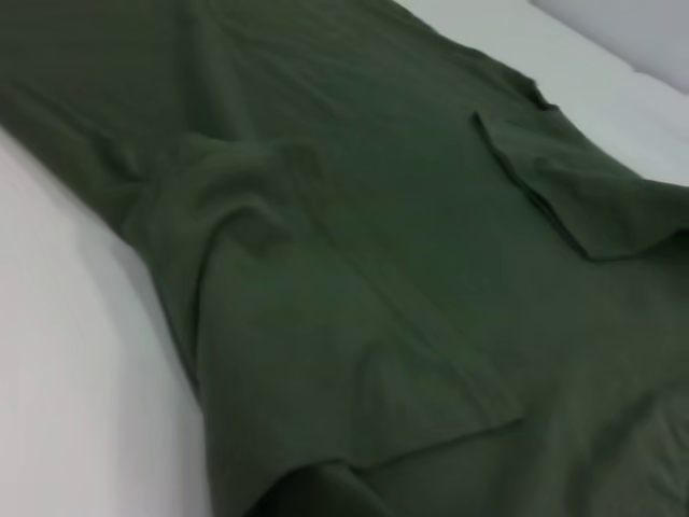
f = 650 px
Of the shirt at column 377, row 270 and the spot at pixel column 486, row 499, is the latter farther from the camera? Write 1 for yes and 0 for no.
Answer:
0
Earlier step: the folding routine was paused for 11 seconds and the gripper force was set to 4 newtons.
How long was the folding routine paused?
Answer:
11 seconds
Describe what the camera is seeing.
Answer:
A dark green piece of fabric, which looks like a garment, is spread over a plain white surface. Parts of it are folded over and wrinkled. The picture is slightly blurry and no other objects stand out.
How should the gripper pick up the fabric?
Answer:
Pinch an edge and lift gently.
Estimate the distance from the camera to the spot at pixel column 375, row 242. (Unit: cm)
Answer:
About 35.0 centimeters
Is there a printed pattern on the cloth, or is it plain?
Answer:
It is plain, with no printed pattern visible.
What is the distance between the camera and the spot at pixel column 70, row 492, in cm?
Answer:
About 19.7 centimeters
